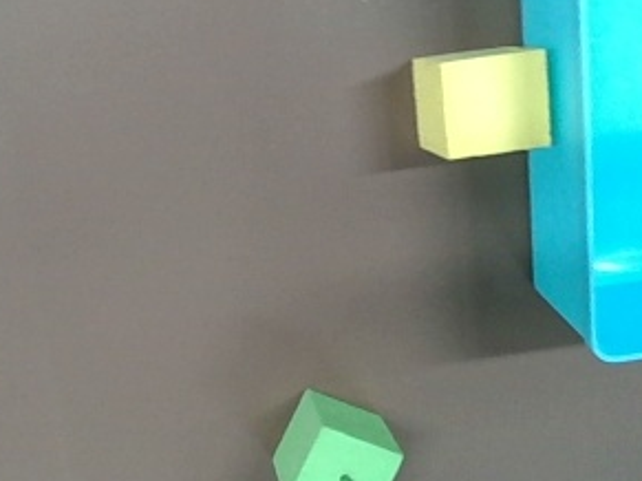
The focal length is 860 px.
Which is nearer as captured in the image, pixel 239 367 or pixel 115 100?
pixel 115 100

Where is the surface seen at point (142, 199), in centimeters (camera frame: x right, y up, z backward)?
(-12.0, 2.7, -56.3)

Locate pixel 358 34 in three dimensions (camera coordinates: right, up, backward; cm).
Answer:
(2.3, 13.5, -56.5)

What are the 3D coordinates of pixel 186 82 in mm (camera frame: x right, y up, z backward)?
(-88, 103, -550)

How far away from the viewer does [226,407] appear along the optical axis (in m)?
0.61

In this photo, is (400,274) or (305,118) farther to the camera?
(400,274)

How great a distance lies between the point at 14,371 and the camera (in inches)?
22.63

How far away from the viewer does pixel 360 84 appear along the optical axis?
22.56 inches

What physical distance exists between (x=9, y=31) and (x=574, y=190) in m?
0.36

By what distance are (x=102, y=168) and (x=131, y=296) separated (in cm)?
9.1

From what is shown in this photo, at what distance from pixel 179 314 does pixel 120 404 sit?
3.12 inches

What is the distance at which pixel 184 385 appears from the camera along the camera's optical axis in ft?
1.97

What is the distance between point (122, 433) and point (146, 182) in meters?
0.18

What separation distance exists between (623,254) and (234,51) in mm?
307

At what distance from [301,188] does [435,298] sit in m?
0.12

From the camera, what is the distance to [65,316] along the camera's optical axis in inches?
22.52

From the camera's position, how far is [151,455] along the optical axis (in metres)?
0.61

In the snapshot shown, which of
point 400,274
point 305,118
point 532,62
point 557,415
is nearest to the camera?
point 532,62

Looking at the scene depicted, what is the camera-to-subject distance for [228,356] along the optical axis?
1.974ft

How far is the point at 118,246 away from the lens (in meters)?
0.57

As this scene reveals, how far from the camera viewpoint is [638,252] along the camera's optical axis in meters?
0.64

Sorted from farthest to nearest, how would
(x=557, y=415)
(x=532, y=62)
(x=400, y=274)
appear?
(x=557, y=415) > (x=400, y=274) > (x=532, y=62)

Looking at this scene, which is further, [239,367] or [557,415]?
[557,415]
